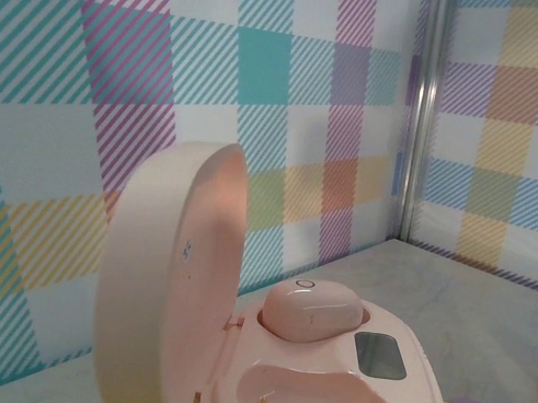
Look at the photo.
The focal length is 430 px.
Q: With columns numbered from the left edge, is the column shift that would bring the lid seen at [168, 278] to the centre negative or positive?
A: positive
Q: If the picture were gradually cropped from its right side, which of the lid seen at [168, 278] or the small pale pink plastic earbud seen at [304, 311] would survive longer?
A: the lid
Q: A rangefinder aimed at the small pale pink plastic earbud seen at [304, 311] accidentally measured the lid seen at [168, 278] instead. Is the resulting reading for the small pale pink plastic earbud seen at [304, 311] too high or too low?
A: too low
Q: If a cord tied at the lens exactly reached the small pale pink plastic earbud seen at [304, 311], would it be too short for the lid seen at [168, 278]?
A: no
